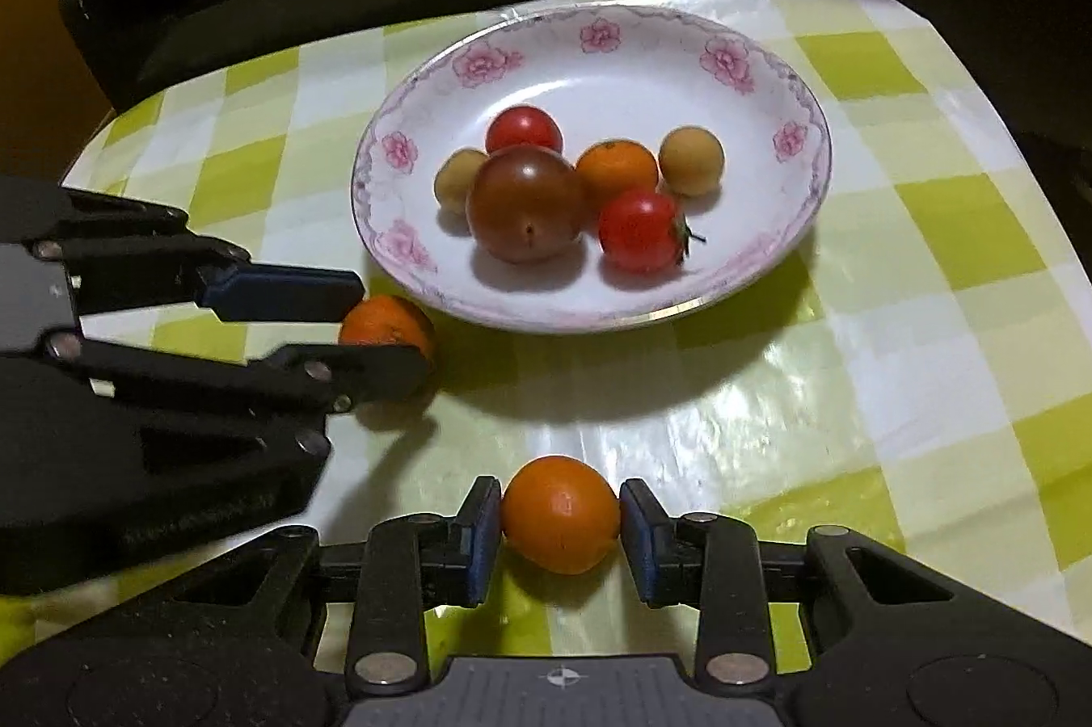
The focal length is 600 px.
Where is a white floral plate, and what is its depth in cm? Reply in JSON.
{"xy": [613, 71], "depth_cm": 25.7}
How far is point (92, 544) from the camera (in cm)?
7.0
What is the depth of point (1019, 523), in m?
0.14
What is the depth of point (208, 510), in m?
0.09
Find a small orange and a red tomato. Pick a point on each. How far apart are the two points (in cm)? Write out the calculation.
Small orange: pixel (560, 516), depth ≈ 13.1 cm
Red tomato: pixel (515, 126), depth ≈ 21.3 cm
Difference in the image plane ≈ 12.2 cm
Depth difference = 21.3 − 13.1 = 8.2 cm
Straight-line distance = √(difference in the image plane² + depth difference²) = √(12.2² + 8.2²) = 14.7 cm
